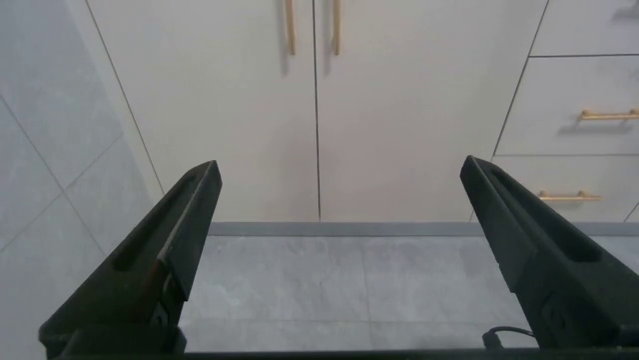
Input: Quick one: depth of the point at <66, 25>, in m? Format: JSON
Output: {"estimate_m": 0.579}
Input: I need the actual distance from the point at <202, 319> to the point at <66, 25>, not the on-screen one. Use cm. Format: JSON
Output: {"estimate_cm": 69.5}
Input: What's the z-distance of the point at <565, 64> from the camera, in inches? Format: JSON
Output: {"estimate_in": 25.7}
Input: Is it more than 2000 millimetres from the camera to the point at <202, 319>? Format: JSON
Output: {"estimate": false}
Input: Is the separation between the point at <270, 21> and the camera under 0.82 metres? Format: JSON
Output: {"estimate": true}
